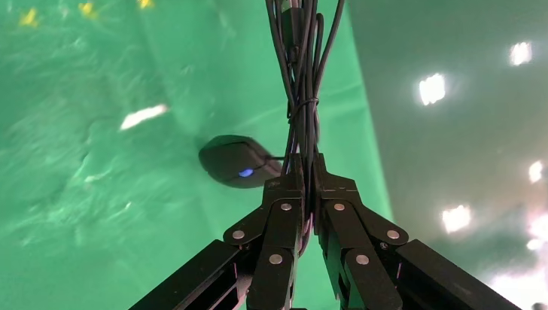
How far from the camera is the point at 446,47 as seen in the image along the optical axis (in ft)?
1.343

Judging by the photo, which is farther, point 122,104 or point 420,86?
point 420,86

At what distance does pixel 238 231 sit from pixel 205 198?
0.744 feet

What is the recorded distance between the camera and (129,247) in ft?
0.969

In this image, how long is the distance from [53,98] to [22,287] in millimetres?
150

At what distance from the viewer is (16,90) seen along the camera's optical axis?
0.257m

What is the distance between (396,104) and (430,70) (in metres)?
0.067

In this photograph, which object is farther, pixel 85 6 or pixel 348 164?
pixel 348 164

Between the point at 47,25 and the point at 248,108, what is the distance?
0.582 feet

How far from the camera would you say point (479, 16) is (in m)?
0.421

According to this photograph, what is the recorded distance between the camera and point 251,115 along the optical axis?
0.344 m

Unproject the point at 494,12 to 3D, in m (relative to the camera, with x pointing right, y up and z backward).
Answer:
(0.297, 0.192, -0.429)

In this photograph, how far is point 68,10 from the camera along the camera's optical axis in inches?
10.63

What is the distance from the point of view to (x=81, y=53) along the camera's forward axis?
0.275 m

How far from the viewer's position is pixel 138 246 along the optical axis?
29.9 centimetres

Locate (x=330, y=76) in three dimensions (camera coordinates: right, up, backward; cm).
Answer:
(6.3, 8.7, -36.3)

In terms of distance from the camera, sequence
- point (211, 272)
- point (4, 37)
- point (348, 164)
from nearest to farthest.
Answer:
point (211, 272) → point (4, 37) → point (348, 164)

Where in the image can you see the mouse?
(238, 162)
